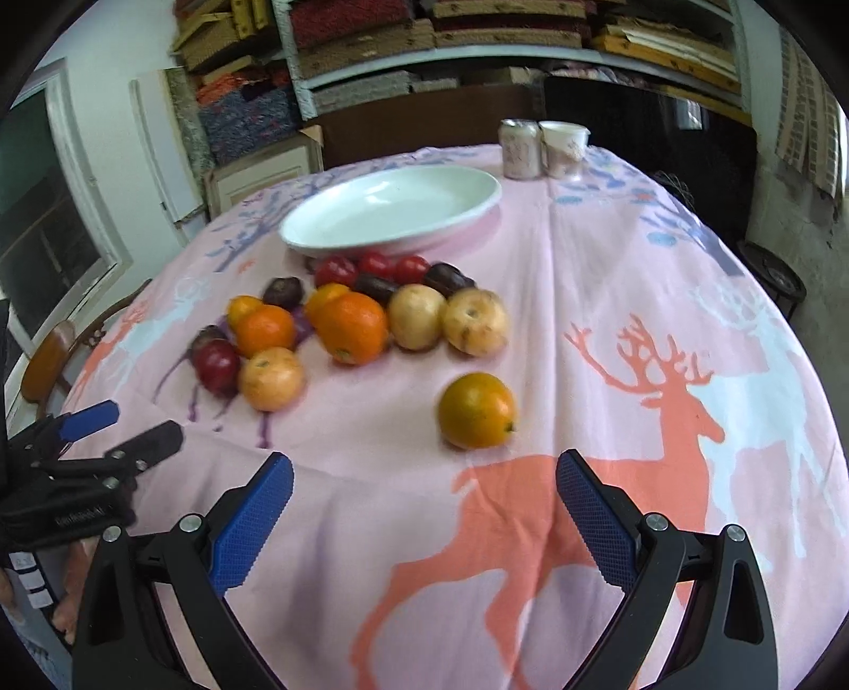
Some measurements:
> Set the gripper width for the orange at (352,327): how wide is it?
1.7 in
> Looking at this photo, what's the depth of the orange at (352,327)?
Somewhere near 7.4 in.
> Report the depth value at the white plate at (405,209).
It's 14.6 in away.
